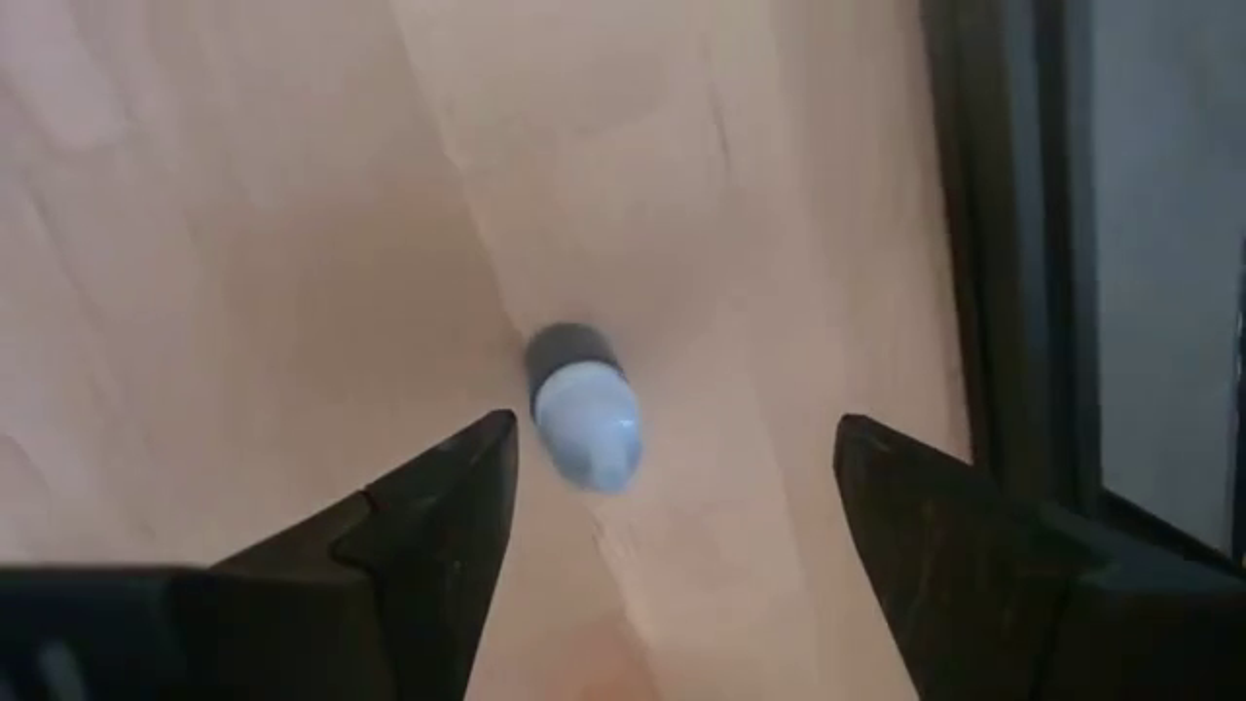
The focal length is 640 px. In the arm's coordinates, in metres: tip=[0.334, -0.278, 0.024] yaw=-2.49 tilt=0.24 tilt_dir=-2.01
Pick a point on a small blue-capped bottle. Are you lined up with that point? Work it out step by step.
Small blue-capped bottle: at (583, 421)
Spot straight below the gripper: (645, 404)
Error right in the image ≈ -0.015 m
Error up in the image ≈ 0.003 m
Image right, in the arm's axes = (cos(yaw), sin(yaw)) = (cos(-2.49), sin(-2.49)) = (-0.795, -0.606)
Image up, in the arm's axes = (-sin(yaw), cos(yaw)) = (0.606, -0.795)
Move = error right × image right + error up × image up = -0.015 × (-0.795, -0.606) + 0.003 × (0.606, -0.795) = (0.014, 0.007) m
New position = tip + move = (0.334, -0.278) + (0.014, 0.007) = (0.348, -0.271) m
Length of the move = √(0.014² + 0.007²) = 0.016 m
Lined up (within 0.02 m)? 0.016 < 0.02, so yes
